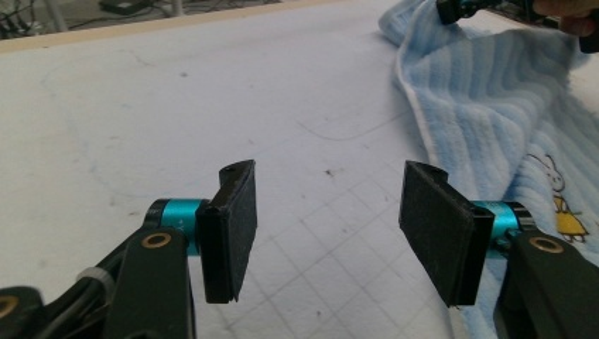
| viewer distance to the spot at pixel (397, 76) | 29.3 cm |
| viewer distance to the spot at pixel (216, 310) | 13.3 cm |
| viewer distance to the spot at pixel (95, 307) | 6.1 cm |
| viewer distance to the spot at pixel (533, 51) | 28.2 cm |
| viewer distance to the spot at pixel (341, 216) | 17.7 cm |
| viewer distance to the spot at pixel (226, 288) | 7.5 cm |
